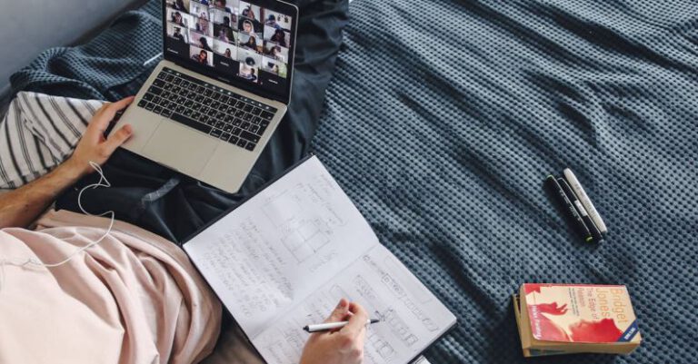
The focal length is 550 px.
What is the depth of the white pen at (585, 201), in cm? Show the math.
Opposite edges: (565, 168), (606, 233)
True span across the view ≈ 13.7 cm
Span in the image = √((606 - 565)² + (233 - 168)²) = 77 px
Distance from the camera = focal length × true span / span in the image = 550 × 13.7 / 77 = 97.9 cm
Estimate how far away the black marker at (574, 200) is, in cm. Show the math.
Opposite edges: (556, 178), (598, 241)
True span across the view ≈ 13.4 cm
Span in the image = √((598 - 556)² + (241 - 178)²) = 76 px
Distance from the camera = focal length × true span / span in the image = 550 × 13.4 / 76 = 97.0 cm
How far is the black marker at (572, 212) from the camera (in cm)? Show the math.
Opposite edges: (550, 175), (594, 241)
True span across the view ≈ 14.0 cm
Span in the image = √((594 - 550)² + (241 - 175)²) = 79 px
Distance from the camera = focal length × true span / span in the image = 550 × 14.0 / 79 = 97.5 cm
